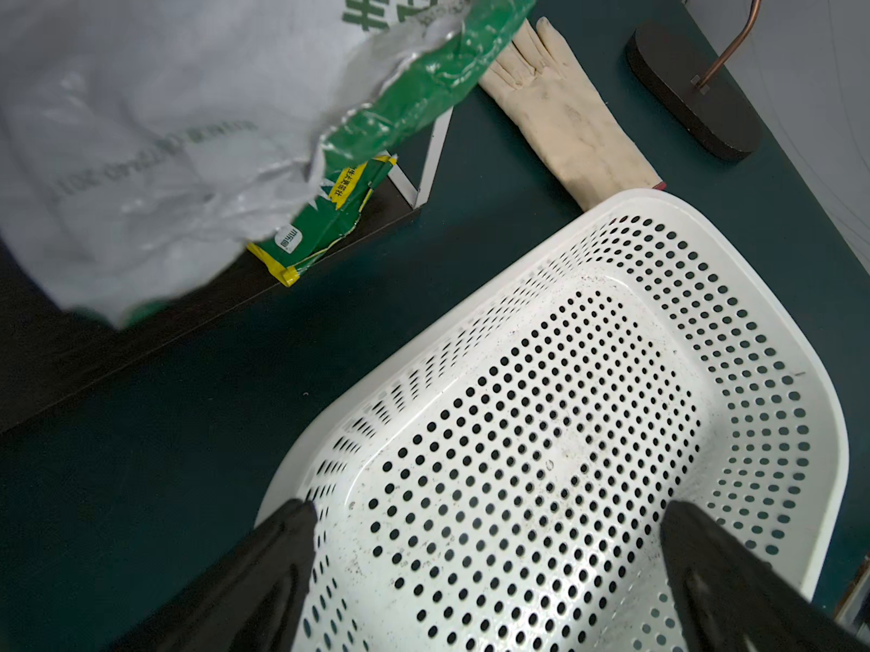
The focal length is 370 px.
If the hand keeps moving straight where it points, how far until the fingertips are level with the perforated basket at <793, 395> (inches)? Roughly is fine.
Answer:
Roughly 6 in.
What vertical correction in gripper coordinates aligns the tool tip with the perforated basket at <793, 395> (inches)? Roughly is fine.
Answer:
Move the gripper 3 in down.
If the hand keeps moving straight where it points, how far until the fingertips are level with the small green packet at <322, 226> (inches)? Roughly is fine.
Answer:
Roughly 6 in.
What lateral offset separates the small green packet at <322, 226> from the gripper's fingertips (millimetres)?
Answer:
103 mm left.
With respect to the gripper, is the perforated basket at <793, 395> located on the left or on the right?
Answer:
Going by the photo, right.
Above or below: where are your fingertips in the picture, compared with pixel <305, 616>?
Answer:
In the picture, the fingertips are above pixel <305, 616>.
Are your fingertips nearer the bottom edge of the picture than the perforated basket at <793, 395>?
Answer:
Yes.
